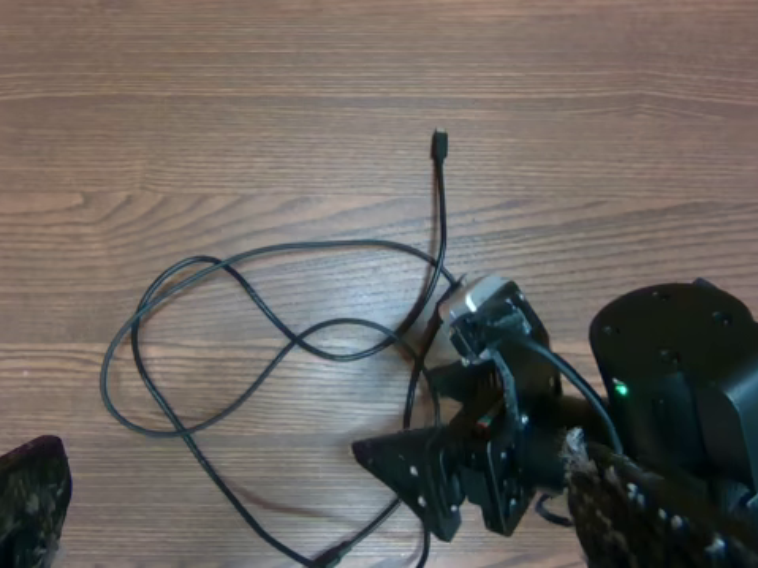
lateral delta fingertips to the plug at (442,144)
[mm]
101 mm right
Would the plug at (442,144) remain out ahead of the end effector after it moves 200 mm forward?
yep
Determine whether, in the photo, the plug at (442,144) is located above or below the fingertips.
above
